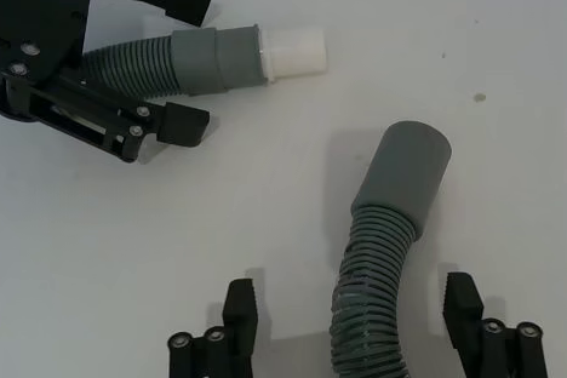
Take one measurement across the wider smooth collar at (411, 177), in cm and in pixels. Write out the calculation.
True size ≈ 2.4 cm
Endpoints: (370, 162), (437, 187)
Size in pixels = √((437 - 370)² + (187 - 162)²) = 72 px
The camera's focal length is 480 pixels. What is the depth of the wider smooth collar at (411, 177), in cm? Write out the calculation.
Distance = focal length · true size / size in pixels = 480 · 2.4 / 72 = 16.0 cm
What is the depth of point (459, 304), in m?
0.154
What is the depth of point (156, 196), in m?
0.183
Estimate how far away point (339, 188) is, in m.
0.177
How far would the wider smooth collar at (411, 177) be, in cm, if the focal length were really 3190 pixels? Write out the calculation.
Distance = focal length · true size / size in pixels = 3190 · 2.4 / 72 = 106.3 cm
